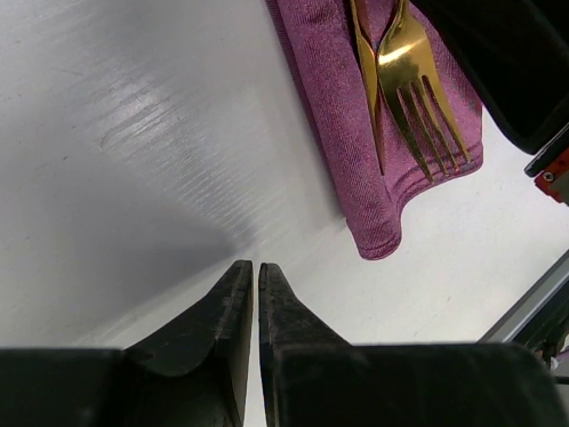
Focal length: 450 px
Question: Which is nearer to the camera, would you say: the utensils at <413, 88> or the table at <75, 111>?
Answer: the table

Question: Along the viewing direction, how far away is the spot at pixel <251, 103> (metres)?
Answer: 0.138 m

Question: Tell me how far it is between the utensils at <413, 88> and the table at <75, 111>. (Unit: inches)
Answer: 4.5 in

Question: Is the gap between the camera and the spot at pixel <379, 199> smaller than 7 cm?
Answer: no

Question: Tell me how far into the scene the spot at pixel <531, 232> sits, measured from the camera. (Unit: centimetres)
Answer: 31.0 cm

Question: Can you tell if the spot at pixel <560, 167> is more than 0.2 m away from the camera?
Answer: no

